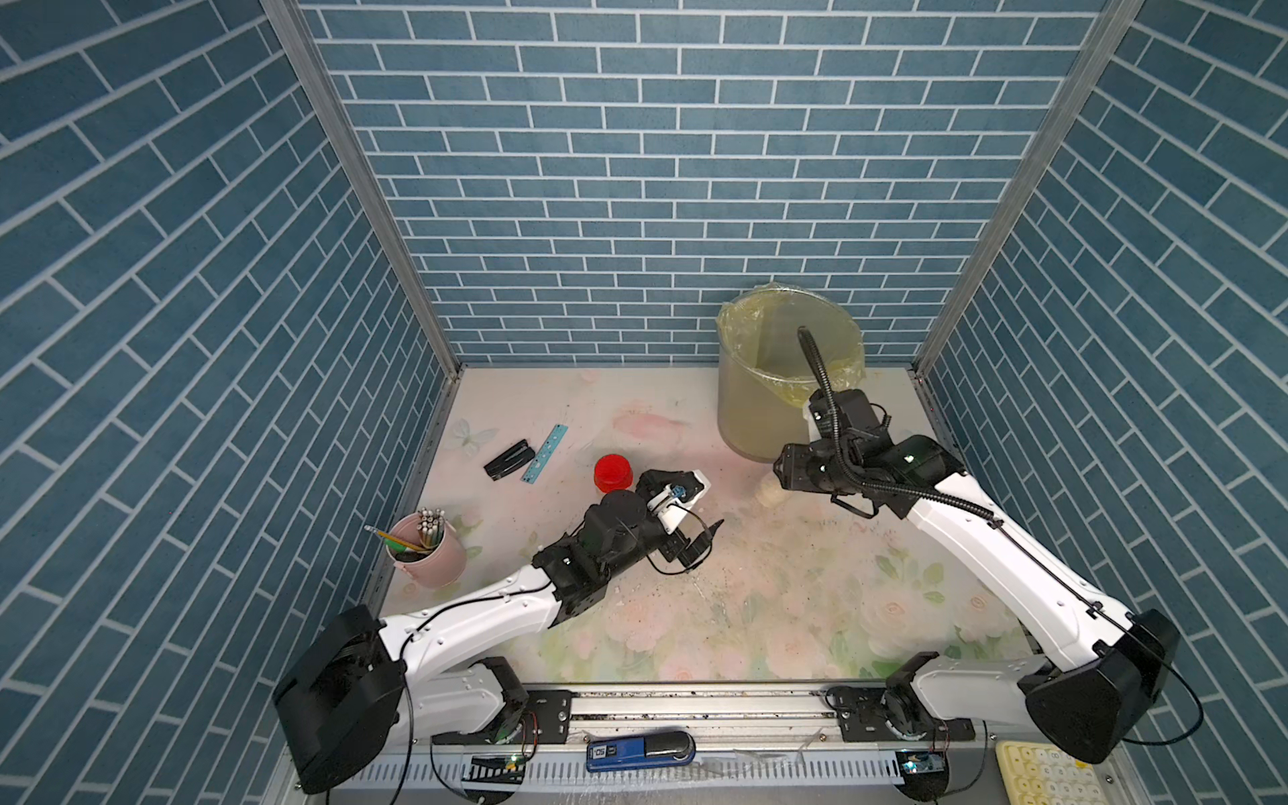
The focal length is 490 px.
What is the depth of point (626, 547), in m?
0.610
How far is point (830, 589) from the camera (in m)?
0.884
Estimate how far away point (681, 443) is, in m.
1.094
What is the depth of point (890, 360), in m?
1.285
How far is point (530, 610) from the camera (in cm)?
53.5
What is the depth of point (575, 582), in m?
0.585
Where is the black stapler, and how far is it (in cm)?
(517, 455), 103.0 cm
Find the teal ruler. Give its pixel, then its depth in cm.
(547, 450), 107.4 cm
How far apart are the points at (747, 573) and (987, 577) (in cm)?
48.3
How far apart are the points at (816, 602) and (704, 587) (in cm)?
20.0
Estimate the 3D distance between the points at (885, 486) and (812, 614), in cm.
44.1
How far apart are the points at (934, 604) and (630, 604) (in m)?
0.535
